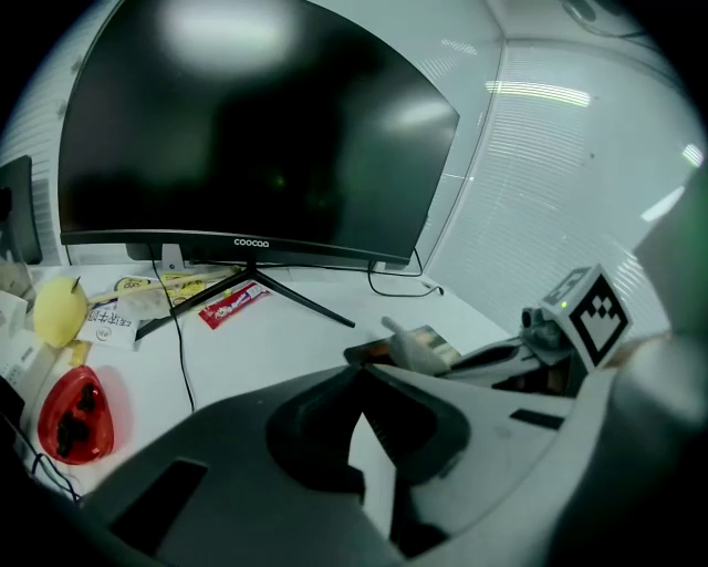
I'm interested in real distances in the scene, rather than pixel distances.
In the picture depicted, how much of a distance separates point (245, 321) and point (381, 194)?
0.290m

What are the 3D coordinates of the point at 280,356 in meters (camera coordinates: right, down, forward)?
(-0.097, 0.094, 0.195)

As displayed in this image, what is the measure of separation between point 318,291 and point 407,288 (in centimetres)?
32.0

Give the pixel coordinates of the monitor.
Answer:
(254, 132)

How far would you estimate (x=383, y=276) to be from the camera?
1.866ft

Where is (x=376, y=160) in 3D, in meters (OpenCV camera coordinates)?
(0.031, -0.186, 0.218)

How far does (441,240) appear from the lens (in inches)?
29.09

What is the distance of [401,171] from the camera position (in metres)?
0.246

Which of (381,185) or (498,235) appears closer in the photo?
(381,185)

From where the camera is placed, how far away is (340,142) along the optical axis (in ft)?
0.597

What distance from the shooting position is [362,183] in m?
0.228

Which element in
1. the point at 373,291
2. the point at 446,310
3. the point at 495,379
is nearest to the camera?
the point at 495,379

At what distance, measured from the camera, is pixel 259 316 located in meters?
0.237

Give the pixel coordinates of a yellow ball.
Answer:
(58, 311)

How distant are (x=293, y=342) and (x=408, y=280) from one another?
50.3 cm

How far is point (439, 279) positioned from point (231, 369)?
83.7cm

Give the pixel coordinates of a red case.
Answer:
(76, 412)

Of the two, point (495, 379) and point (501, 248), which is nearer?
point (495, 379)

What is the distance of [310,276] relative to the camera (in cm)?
40.3

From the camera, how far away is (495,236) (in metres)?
0.560
